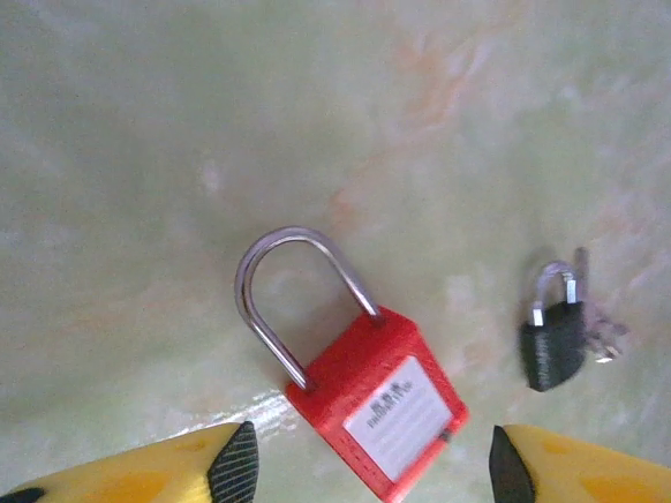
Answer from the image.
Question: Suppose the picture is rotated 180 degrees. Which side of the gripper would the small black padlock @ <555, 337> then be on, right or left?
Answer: left

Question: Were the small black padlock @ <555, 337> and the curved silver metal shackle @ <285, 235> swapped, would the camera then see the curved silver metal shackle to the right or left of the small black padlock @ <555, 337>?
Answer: right

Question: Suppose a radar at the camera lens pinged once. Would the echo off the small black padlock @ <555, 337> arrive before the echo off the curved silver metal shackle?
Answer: no

